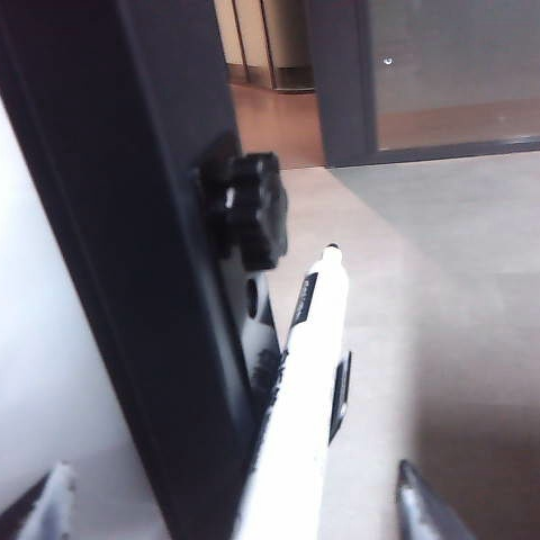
How far apart are the fingertips and the marker at pixel (295, 406), in cm? Leave out the unit.
2.8

